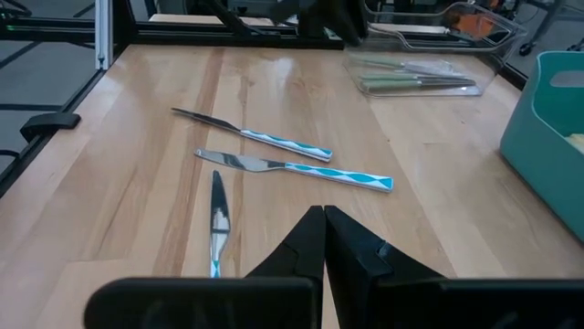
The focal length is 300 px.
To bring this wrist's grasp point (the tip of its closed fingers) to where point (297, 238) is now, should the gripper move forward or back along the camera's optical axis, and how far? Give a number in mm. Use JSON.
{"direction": "back", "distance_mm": 33}

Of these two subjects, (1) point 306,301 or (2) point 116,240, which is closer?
(1) point 306,301

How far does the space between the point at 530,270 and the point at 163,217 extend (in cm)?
34.0

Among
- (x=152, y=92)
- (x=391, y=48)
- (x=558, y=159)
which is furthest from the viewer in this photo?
(x=391, y=48)

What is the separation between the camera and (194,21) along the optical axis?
0.648m

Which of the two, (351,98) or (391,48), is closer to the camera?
(351,98)

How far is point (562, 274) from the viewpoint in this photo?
0.264 metres

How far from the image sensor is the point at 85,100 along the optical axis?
0.414 meters

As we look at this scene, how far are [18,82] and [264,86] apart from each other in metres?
2.463

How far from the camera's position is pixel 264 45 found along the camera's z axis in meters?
0.591

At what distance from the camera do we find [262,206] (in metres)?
0.297

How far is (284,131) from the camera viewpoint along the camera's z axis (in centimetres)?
39.2

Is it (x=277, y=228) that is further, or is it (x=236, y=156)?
(x=236, y=156)

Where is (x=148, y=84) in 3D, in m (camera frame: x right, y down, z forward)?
(-0.227, -0.126, 0.457)

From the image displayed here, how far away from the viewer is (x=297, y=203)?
0.304 meters

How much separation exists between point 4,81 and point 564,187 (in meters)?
2.924

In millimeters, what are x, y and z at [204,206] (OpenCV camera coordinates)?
(-88, 41, 291)

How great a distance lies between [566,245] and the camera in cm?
28.8

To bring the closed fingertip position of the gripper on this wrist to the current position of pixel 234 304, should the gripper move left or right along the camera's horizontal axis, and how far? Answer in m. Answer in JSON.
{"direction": "left", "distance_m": 0.018}

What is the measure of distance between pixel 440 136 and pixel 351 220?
37.3cm

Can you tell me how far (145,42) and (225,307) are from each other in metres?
0.653

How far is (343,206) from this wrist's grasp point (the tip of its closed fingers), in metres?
0.200

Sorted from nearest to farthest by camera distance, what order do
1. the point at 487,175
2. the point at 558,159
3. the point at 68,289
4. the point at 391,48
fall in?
the point at 68,289
the point at 558,159
the point at 487,175
the point at 391,48

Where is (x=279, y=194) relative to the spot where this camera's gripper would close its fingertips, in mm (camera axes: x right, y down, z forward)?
(-25, 11, 201)

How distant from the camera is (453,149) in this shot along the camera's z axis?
1.279 feet

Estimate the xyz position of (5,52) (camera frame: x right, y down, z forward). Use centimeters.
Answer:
(-231.3, -90.4, 234.9)

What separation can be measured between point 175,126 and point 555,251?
440 mm
